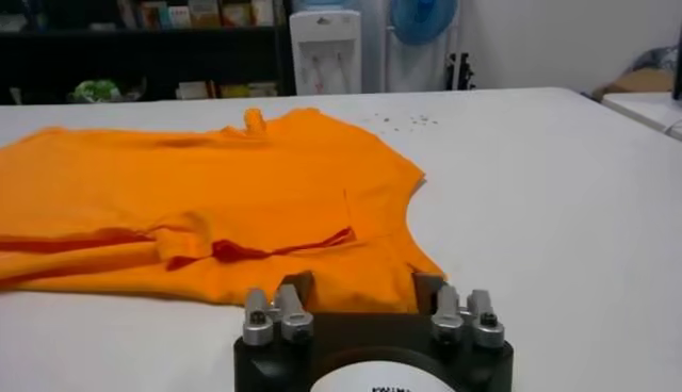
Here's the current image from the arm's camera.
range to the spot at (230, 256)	0.256 m
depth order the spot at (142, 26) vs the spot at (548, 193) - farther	the spot at (142, 26)
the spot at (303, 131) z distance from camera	0.475 m
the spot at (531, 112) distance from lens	0.523 m
